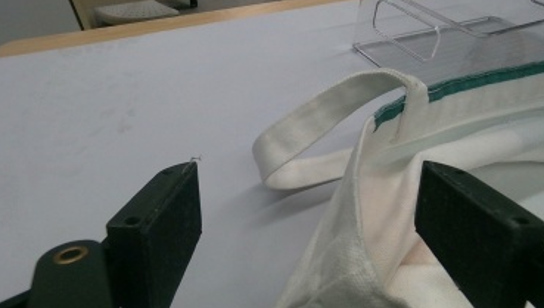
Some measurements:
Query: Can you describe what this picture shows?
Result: Two black gripper fingers reach toward a cream fabric bag with a green trim and a looped strap, lying on a white table with a metal wire rack behind it.
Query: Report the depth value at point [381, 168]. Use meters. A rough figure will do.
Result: Roughly 0.18 m.
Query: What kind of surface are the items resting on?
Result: A white tabletop with a wooden edge
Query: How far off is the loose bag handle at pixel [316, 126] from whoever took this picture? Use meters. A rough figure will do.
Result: Roughly 0.18 m.
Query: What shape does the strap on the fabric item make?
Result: It forms a rounded, open loop.
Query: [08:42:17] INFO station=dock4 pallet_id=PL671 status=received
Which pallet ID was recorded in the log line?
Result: PL671
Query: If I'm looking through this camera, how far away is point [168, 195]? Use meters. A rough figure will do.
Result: Roughly 0.08 m.
